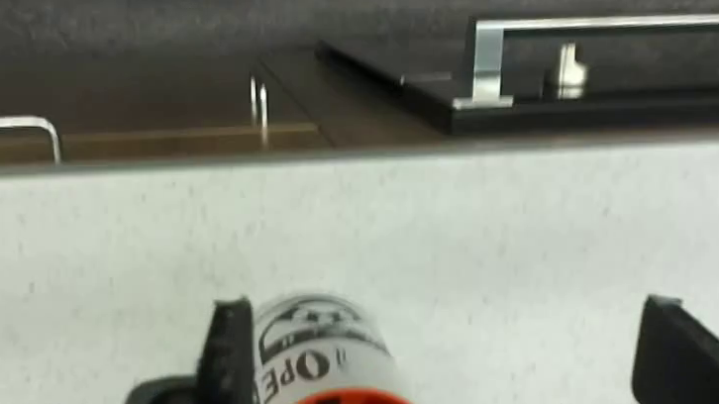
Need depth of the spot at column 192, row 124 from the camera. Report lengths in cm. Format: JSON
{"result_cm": 52.7}

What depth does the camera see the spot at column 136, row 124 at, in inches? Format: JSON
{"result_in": 20.8}

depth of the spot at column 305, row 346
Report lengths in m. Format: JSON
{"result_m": 0.324}

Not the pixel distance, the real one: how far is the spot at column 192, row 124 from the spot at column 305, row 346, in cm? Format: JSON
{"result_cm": 25.7}

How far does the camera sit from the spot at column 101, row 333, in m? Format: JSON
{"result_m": 0.361}

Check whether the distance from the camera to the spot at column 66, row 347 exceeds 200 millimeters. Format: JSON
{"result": true}

